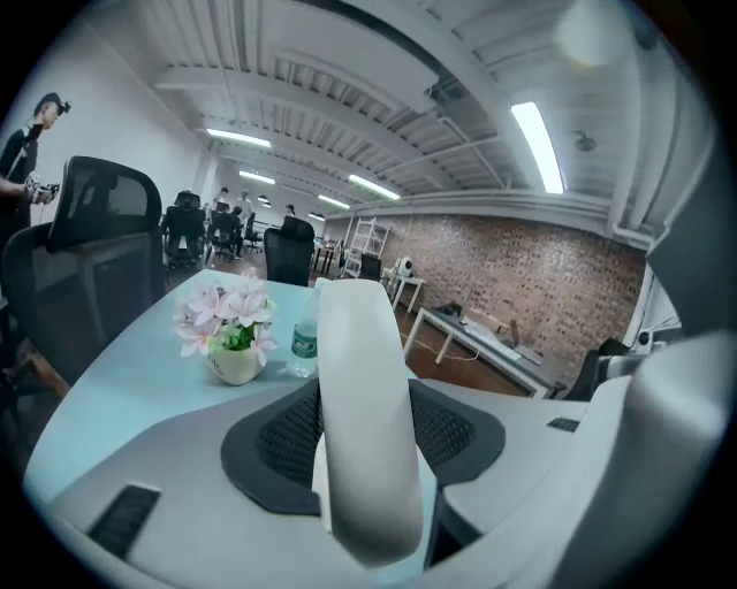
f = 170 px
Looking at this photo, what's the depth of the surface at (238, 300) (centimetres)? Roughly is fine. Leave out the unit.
25
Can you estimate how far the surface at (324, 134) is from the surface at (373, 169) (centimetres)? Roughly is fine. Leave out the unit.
158
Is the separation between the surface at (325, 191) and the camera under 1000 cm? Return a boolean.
true
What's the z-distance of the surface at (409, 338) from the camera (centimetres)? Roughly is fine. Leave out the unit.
171
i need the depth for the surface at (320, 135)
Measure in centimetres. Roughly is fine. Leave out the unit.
276
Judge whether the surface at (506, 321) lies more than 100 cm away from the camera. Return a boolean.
true
